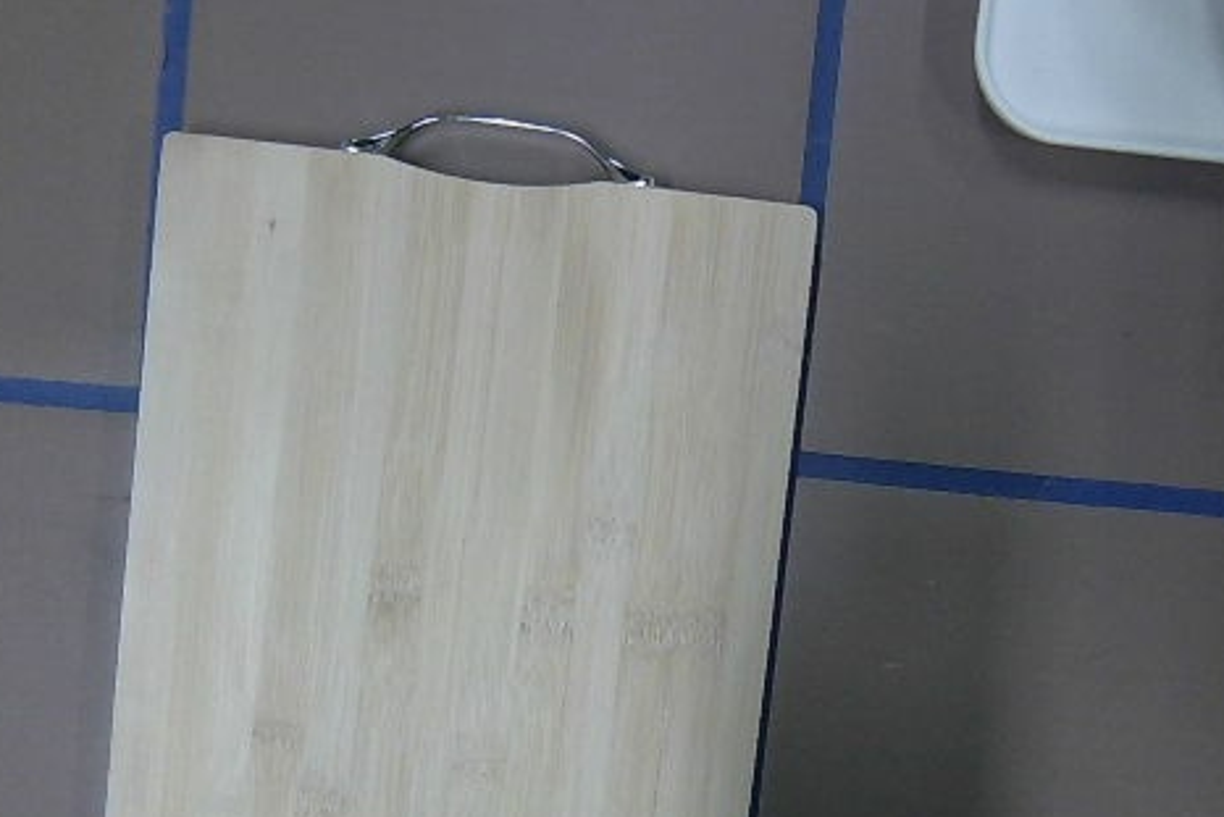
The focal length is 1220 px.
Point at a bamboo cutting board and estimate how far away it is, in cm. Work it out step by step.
Position in the image: (468, 426)
Endpoints: (127, 570), (764, 641)
Apparent size = sqrt((764 - 127)^2 + (641 - 570)^2) = 641 px
Physical size: about 24.1 cm
Depth = focal length * physical size / apparent size = 1220 * 24.1 / 641 = 45.9 cm
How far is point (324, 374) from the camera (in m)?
0.451
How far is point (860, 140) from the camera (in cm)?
45.8
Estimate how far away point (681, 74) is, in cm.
45.5
